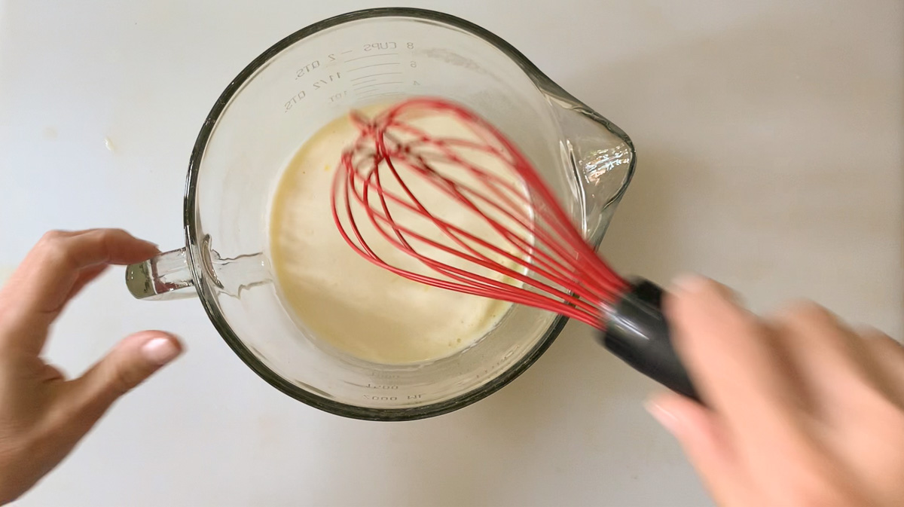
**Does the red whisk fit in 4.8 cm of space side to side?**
Nope

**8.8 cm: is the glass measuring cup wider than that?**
Yep

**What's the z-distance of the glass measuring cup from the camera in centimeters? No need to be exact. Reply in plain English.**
Roughly 41 cm from the viewpoint.

